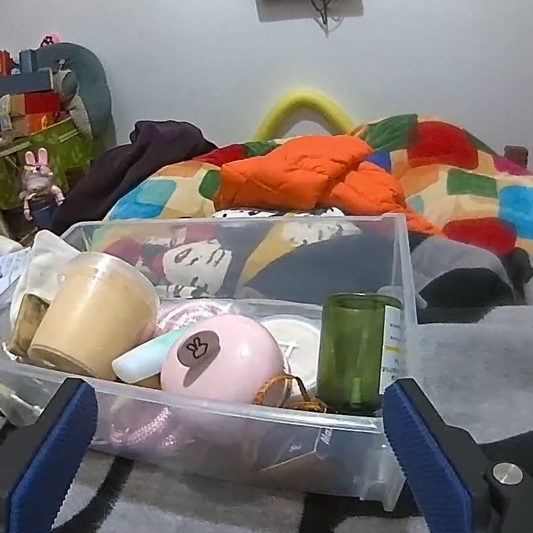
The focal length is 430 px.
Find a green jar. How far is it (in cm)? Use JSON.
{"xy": [362, 325], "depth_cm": 19.1}
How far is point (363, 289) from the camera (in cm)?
29.4
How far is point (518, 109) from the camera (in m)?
1.399
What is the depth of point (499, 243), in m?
0.532
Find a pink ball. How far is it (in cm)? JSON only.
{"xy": [250, 356], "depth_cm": 18.8}
